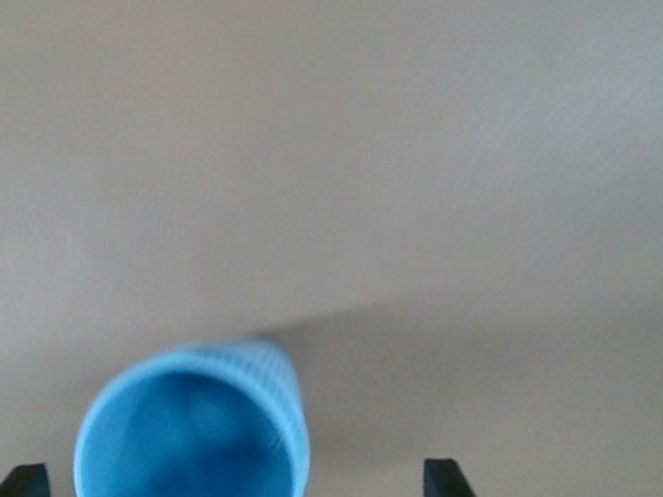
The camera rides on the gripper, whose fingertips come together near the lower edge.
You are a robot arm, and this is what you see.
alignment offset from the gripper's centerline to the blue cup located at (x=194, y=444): left by 3cm, down by 6cm
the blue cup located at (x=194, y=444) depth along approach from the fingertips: 15cm
